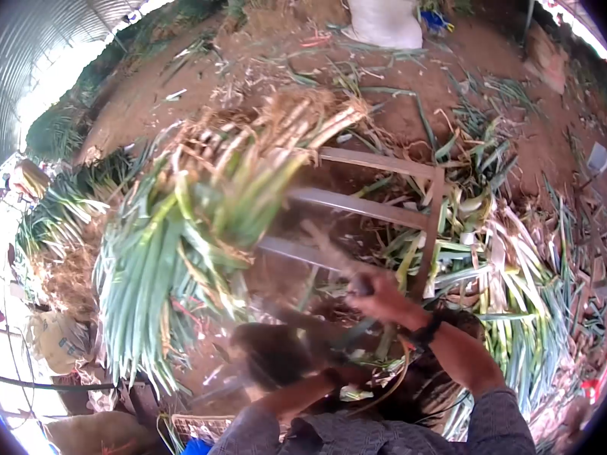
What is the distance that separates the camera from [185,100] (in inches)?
61.52

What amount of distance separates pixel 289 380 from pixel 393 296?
0.30 m

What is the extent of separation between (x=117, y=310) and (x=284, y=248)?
1.743 feet

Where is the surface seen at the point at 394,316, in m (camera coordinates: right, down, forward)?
(0.154, 0.151, 0.353)

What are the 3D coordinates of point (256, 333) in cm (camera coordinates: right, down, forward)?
(-10.0, 23.0, 45.9)

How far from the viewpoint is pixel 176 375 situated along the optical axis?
0.87 metres

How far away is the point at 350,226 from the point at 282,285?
0.36m

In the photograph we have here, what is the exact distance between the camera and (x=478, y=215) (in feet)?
2.28

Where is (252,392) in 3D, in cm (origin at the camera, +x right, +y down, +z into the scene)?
(-11.1, 37.3, 41.7)

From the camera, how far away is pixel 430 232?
1.779 feet

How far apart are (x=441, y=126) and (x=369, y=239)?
2.351ft

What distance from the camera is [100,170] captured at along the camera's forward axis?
1272 millimetres

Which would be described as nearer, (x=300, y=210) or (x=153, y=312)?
(x=153, y=312)

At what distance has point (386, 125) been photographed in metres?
1.04

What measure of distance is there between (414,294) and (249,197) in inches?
19.86

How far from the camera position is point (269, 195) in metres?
0.63

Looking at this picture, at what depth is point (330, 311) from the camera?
83.5 centimetres

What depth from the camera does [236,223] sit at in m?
0.59

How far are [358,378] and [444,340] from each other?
0.23m
